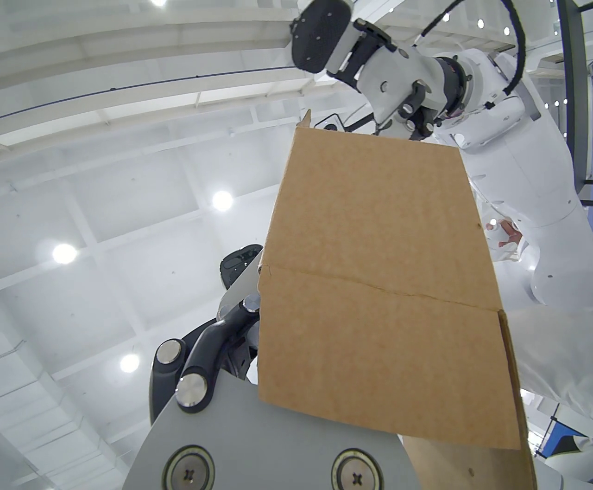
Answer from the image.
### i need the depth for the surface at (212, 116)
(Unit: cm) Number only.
518.0

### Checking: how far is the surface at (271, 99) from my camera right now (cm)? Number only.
513.2

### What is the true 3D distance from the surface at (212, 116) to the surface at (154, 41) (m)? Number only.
1.715

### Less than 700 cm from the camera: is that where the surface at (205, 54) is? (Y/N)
Y.

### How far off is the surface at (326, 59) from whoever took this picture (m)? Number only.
0.193

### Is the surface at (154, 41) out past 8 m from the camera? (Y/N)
N.

